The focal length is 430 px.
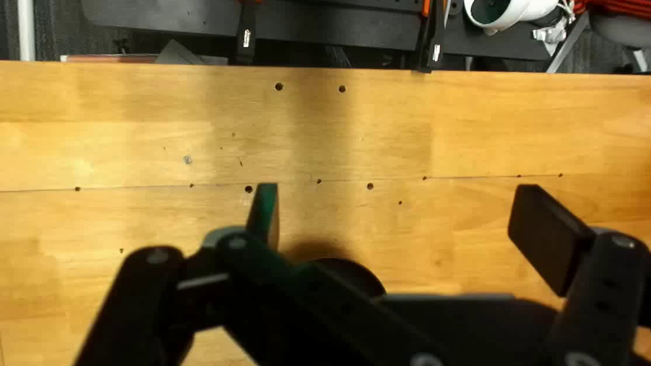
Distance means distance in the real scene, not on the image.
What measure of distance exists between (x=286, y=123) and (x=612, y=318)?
0.50m

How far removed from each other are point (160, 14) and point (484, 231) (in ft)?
1.72

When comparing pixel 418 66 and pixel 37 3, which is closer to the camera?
pixel 418 66

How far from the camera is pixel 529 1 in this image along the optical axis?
545 mm

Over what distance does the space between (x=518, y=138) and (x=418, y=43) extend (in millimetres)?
211

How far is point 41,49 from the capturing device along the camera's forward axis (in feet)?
3.58

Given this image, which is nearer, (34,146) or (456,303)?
(456,303)

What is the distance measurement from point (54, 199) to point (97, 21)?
21.4 centimetres

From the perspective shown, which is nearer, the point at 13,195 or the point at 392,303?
the point at 392,303

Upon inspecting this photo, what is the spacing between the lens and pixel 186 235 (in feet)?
1.77

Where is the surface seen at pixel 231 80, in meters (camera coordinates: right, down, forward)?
(-0.118, -0.129, 0.538)

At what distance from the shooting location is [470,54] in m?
0.60

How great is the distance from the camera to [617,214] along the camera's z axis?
68.7 centimetres

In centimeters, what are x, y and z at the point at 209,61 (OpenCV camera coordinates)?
(-15.7, -16.4, 57.8)

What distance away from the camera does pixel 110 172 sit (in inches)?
20.31

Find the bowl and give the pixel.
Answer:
(352,275)

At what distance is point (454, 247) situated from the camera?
62.6cm

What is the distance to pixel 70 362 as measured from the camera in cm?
52.5
